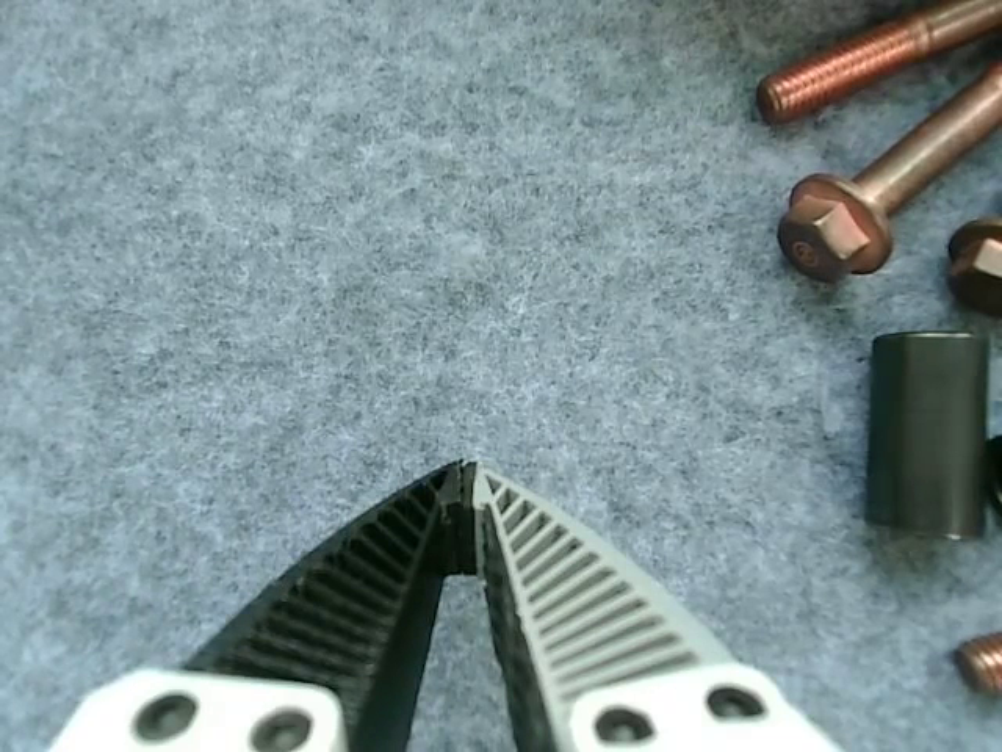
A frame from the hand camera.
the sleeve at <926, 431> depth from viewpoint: 11.7 centimetres
